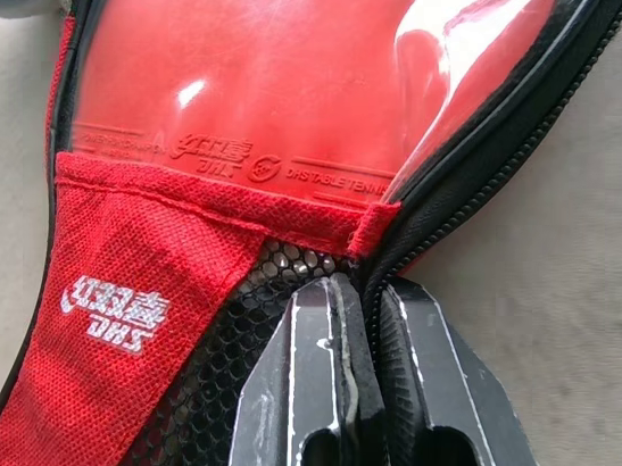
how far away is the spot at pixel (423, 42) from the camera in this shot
Its depth is about 10.2 centimeters.
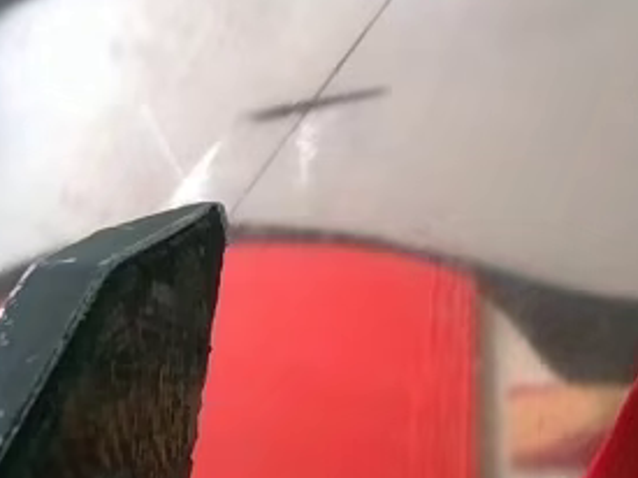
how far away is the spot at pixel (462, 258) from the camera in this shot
Its depth is about 27.4 centimeters.
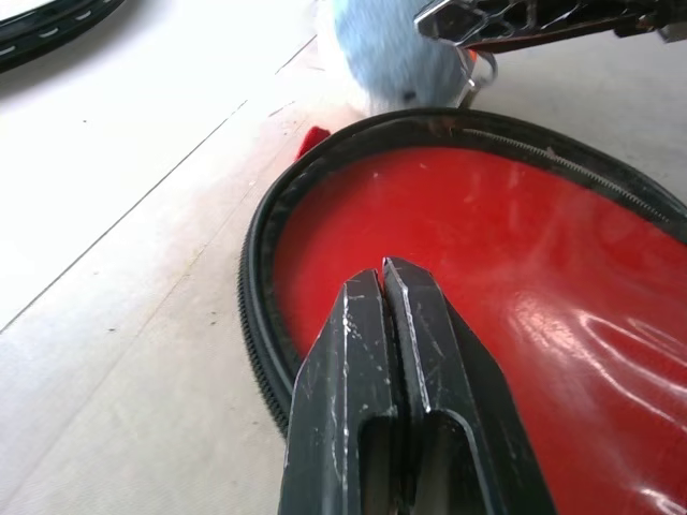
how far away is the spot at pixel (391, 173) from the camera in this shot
Its depth is about 17.4 centimeters.
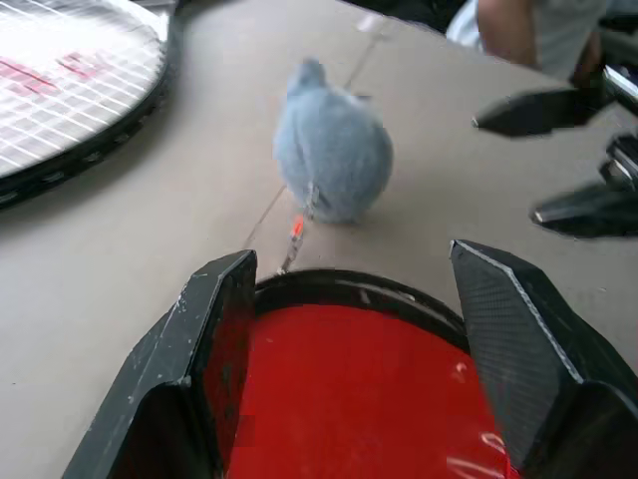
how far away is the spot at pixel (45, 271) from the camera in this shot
Its depth is about 19.3 centimeters.
